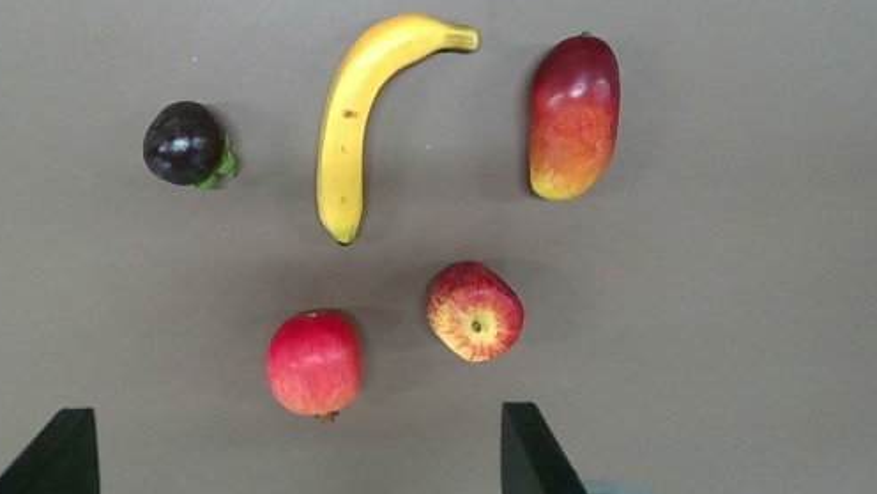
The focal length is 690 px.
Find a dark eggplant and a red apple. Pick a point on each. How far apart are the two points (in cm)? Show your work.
Dark eggplant: pixel (190, 153), depth ≈ 49.3 cm
Red apple: pixel (476, 312), depth ≈ 50.1 cm
Difference across the image ≈ 23.8 cm
Depth difference = 50.1 − 49.3 = 0.8 cm
Distance = √(difference across the image² + depth difference²) = √(23.8² + 0.8²) = 23.8 cm
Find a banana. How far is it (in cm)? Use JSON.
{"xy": [405, 38], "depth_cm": 49.3}
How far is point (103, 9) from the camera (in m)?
0.527
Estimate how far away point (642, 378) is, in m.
0.571
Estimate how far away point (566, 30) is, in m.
0.519
